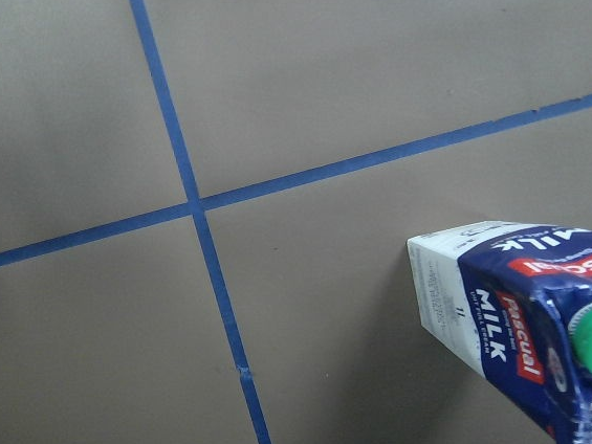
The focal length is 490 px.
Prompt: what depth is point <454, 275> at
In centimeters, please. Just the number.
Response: 27.8

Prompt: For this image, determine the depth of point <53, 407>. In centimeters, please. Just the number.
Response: 38.1

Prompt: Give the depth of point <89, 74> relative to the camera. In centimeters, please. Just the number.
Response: 36.3

